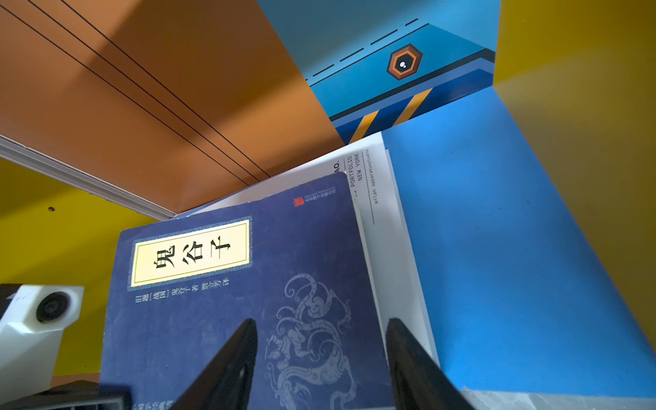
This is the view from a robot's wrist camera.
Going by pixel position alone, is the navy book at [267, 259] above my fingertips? Yes.
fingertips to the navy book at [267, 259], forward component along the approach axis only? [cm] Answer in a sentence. Along the gripper's pointing direction, the navy book at [267, 259] lies ahead of the fingertips by 6.0cm.
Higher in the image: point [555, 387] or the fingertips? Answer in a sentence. In the image, the fingertips appear higher than point [555, 387].
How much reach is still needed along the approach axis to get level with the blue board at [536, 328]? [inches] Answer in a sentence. In the gripper's forward direction, the gap from the tips to the blue board at [536, 328] measures 0.8in.
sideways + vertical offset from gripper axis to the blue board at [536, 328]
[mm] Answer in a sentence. To center the blue board at [536, 328] on the tool axis, the gripper moves 120mm right and 28mm down.
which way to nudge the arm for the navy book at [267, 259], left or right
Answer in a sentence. The side of the gripper that the navy book at [267, 259] is on is the left.
